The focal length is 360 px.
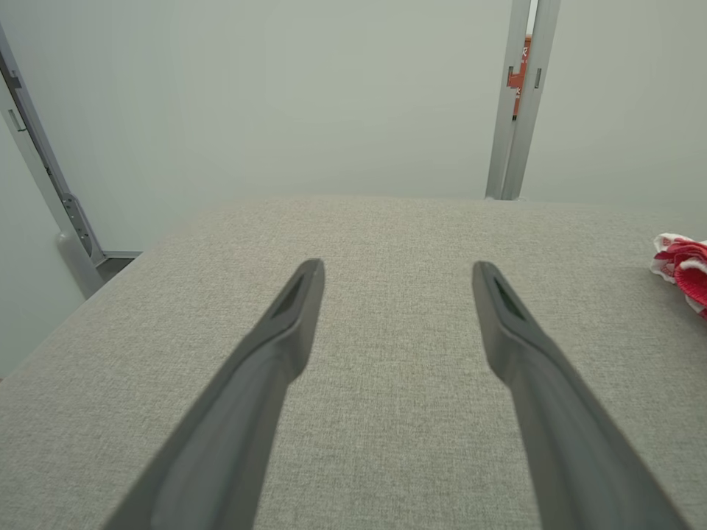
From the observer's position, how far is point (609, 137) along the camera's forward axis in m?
0.66

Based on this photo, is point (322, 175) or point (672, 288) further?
point (322, 175)

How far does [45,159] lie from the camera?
86.2 centimetres

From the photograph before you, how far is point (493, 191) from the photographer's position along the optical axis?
759mm

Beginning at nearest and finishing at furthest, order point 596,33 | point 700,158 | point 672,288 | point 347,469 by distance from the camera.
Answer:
point 347,469
point 672,288
point 596,33
point 700,158

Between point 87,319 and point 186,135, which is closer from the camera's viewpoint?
point 87,319

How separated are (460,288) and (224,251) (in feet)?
0.79

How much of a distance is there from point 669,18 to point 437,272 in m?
0.68

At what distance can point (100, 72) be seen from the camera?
0.74 m

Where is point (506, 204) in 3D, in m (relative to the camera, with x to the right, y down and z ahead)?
(0.197, -0.079, 0.445)

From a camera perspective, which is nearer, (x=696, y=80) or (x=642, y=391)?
(x=642, y=391)

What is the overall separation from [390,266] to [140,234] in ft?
2.80

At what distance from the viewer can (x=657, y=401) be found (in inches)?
7.87

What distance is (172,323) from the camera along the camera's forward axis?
0.30 metres

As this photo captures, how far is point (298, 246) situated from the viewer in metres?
0.38

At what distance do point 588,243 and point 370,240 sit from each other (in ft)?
0.73

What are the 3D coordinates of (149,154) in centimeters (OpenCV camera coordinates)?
(-45.5, -24.7, 82.7)

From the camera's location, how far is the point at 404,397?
22.1 cm

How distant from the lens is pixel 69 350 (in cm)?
29.1

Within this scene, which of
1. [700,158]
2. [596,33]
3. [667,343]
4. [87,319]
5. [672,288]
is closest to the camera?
[667,343]

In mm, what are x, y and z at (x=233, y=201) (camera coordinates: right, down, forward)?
(-170, -92, 523)

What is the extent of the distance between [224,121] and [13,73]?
455mm

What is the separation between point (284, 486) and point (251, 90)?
72.2cm
